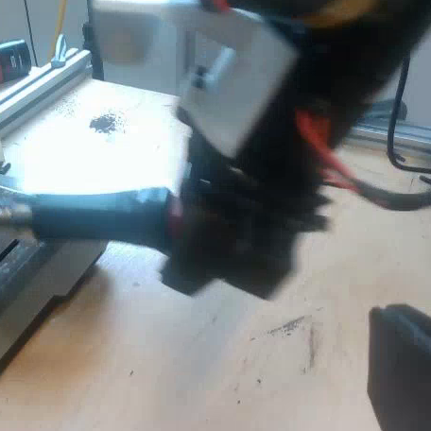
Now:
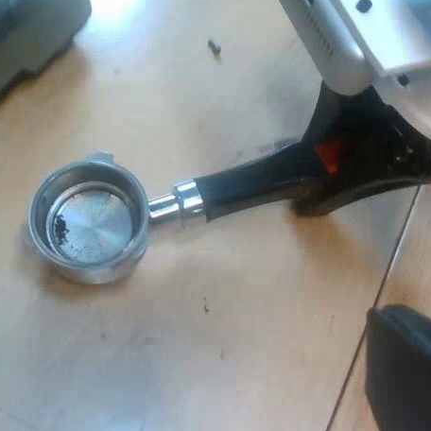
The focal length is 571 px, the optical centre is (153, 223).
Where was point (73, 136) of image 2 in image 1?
[102, 346]
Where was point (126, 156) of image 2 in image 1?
[150, 356]
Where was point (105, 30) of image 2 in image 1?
[123, 252]
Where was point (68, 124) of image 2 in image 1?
[97, 335]
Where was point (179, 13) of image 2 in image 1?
hidden
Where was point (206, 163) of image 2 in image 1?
[224, 351]
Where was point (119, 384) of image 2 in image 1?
out of view
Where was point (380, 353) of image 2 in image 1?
on the gripper
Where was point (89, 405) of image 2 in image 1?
out of view
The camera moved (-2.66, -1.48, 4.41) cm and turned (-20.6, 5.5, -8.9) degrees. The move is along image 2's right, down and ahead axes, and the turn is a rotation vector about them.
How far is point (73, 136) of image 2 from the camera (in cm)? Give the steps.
Match in image 1: (102, 346)
Lens distortion: small
Corrected for the turn = (102, 346) rotated by (20.6, -5.5, 8.9) degrees = (44, 125)
Disparity in x = 44 − 73 = -29 px
Pixels from centre = 44 − 153 = -109 px
Depth = (focal length × move right − pixels from centre × move ahead) / disparity = (571 × (-2.66) − (-109) × 4.41) / (-29) = (-1518.86 − (-480.69)) / (-29) = -1038.17 / (-29) = 35.8 cm
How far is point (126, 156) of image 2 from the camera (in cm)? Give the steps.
Match in image 1: (150, 356)
Lens distortion: small
Corrected for the turn = (150, 356) rotated by (20.6, -5.5, 8.9) degrees = (91, 142)
Disparity in x = 91 − 126 = -35 px
Pixels from centre = 91 − 153 = -62 px
Depth = (focal length × move right − pixels from centre × move ahead) / disparity = (571 × (-2.66) − (-62) × 4.41) / (-35) = (-1518.86 − (-273.42)) / (-35) = -1245.44 / (-35) = 35.6 cm
